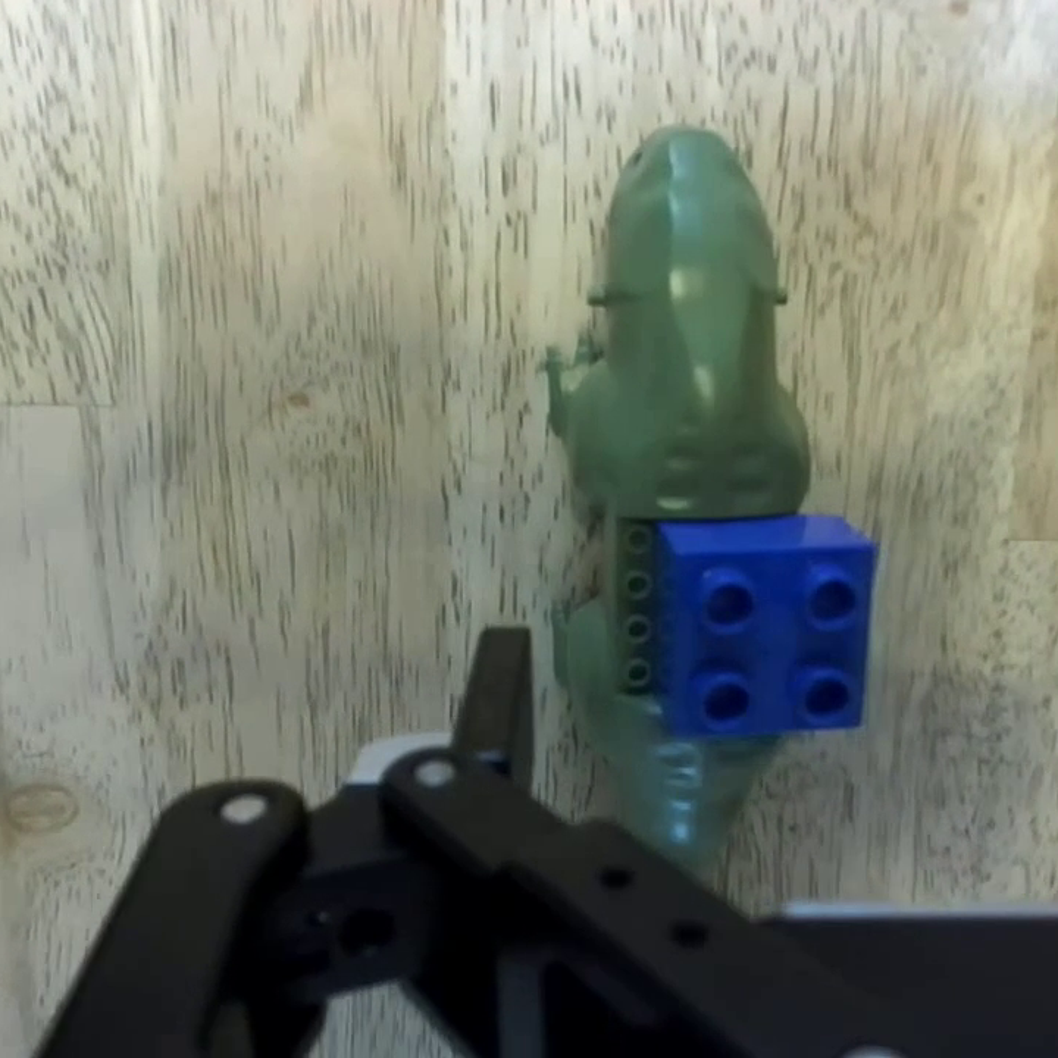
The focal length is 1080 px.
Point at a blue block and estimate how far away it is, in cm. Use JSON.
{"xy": [766, 634], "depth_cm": 17.1}
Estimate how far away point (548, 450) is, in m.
0.232
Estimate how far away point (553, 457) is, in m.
0.232
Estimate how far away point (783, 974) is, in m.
0.078
